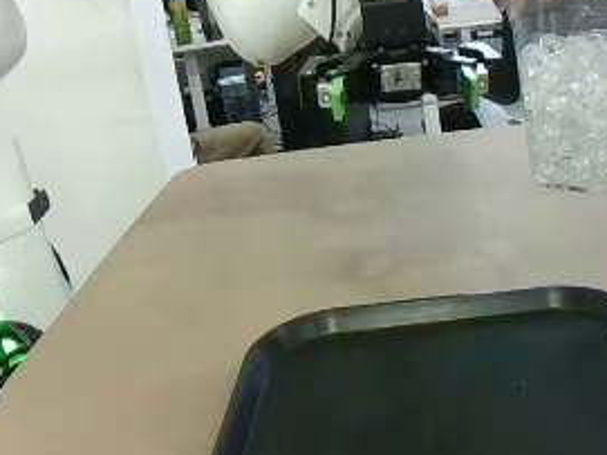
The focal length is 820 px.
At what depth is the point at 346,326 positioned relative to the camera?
555 millimetres

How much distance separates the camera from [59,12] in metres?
1.855

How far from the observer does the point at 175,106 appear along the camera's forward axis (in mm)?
2104

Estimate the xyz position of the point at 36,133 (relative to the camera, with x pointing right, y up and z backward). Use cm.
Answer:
(-66.8, 23.5, -196.2)

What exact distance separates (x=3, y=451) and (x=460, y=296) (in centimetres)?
32.1

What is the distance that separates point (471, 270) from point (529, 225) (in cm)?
8.8

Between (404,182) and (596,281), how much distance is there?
0.305 meters

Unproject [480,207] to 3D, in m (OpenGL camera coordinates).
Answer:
(0.157, 0.018, -0.715)

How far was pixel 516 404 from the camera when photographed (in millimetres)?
433

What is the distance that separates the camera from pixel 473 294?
56.7cm

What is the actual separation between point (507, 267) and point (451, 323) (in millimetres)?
87

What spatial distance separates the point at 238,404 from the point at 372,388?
8.1 cm

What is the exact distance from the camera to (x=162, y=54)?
6.724ft

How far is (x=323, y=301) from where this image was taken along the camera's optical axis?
1.998 ft

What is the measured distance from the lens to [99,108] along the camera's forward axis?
193.7 cm

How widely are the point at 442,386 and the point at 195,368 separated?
178mm

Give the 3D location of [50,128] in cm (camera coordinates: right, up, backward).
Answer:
(-63.1, 24.4, -195.8)

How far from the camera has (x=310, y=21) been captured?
70.4 cm
